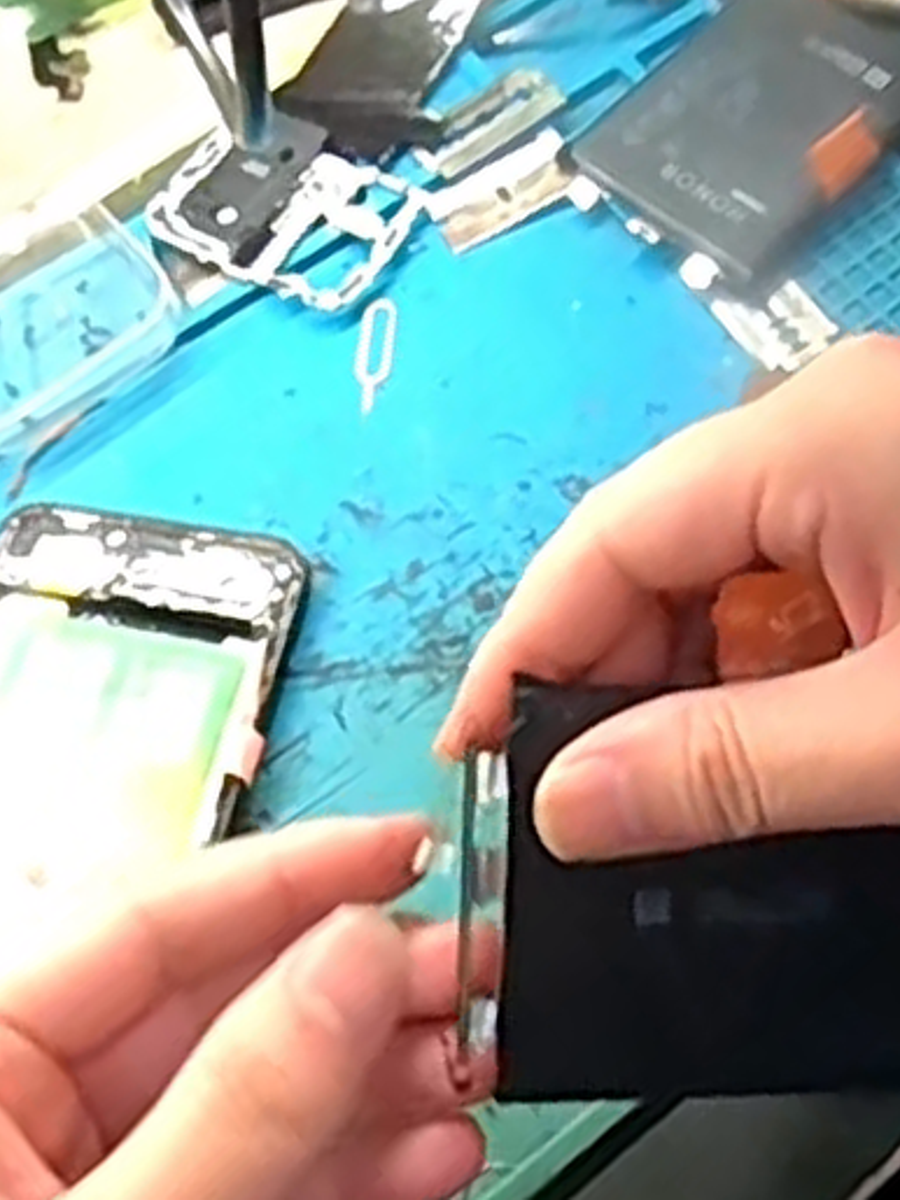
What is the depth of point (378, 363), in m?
0.362
